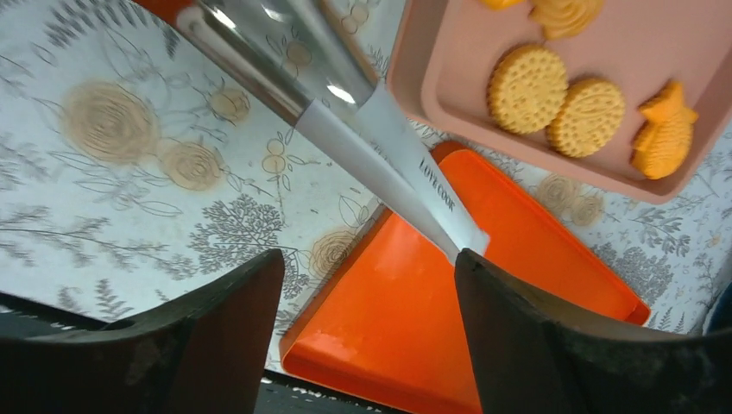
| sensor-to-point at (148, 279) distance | 220 millimetres |
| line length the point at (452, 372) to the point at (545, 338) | 301 millimetres |
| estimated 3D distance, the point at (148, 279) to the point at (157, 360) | 183 millimetres |
